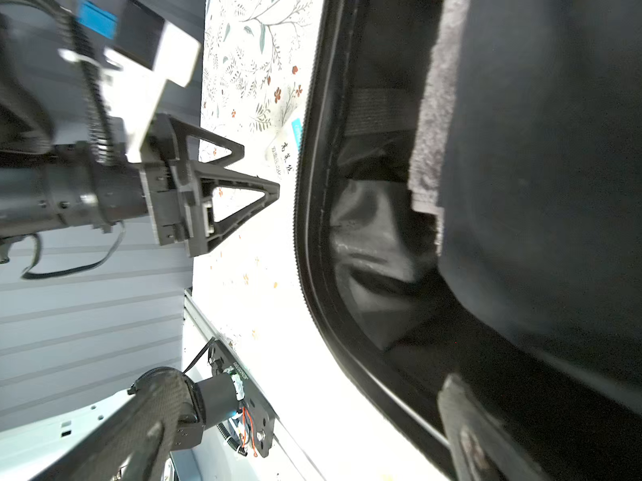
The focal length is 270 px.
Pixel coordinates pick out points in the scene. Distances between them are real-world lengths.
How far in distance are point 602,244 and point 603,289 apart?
0.038 ft

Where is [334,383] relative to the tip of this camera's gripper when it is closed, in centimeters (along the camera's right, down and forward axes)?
(1.8, 8.9, 18.5)

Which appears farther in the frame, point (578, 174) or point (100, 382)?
point (100, 382)

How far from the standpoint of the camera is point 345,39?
4.97 inches

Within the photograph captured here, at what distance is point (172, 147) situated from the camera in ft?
0.693

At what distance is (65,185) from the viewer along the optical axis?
17.6 centimetres

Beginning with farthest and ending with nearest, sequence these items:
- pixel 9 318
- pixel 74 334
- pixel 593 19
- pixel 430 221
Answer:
pixel 74 334 → pixel 9 318 → pixel 430 221 → pixel 593 19

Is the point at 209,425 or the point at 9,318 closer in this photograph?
the point at 209,425

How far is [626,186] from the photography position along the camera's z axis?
67mm

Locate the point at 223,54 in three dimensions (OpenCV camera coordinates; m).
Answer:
(-0.169, -0.302, 0.454)

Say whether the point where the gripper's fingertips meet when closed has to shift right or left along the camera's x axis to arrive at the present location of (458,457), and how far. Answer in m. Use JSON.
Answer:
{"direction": "right", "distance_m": 0.048}

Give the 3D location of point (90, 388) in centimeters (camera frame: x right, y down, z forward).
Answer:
(-49.2, 29.5, 56.3)

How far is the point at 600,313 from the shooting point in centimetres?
7.7

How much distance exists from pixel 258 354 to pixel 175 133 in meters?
0.295

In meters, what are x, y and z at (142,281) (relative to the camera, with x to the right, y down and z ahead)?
(-0.394, 0.083, 0.582)

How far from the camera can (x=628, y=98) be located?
0.064m

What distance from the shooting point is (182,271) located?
2.093ft

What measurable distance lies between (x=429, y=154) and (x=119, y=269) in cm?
63.6

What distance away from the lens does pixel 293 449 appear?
335 mm

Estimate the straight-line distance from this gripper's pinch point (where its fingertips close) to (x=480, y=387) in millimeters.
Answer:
74

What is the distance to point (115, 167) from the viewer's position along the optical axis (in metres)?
0.189

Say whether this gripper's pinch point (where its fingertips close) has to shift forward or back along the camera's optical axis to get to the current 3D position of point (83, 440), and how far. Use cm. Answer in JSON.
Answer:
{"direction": "back", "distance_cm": 3.1}

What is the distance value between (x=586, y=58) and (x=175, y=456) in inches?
33.06

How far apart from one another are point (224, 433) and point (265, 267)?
30.5 centimetres

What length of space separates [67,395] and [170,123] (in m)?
0.628

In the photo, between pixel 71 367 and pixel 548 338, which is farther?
pixel 71 367

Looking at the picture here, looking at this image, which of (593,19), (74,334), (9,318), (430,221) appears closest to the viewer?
(593,19)
